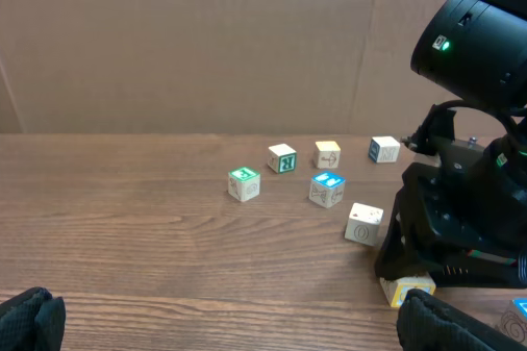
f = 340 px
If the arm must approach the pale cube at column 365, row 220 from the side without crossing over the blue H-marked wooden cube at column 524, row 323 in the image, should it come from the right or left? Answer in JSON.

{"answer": "left"}

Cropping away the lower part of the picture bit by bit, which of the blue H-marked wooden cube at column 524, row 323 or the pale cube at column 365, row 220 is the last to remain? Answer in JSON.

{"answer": "the pale cube"}

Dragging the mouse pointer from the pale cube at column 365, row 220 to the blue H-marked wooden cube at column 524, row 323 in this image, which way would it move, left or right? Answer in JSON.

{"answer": "right"}

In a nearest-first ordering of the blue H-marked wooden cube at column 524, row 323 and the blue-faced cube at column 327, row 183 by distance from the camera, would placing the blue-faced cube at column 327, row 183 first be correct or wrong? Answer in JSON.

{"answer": "wrong"}

